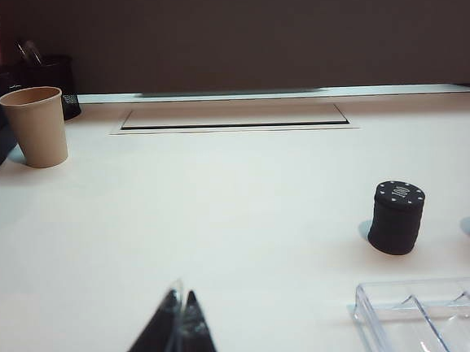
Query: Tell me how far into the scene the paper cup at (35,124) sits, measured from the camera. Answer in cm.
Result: about 46.3 cm
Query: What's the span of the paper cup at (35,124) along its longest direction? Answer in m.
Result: about 0.109 m
